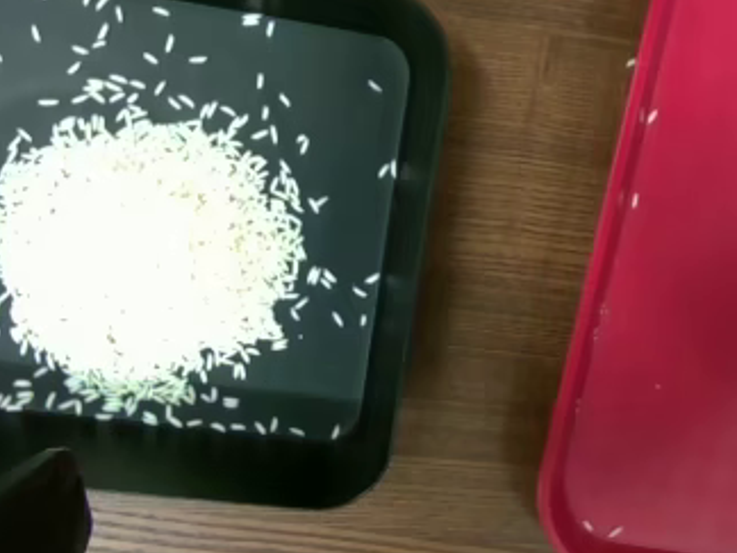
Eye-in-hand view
the spot at pixel (494, 137) distance to camera: 294mm.
the spot at pixel (494, 137) to the spot at pixel (176, 96) dist: 125mm.
depth to the spot at pixel (403, 119): 290mm.
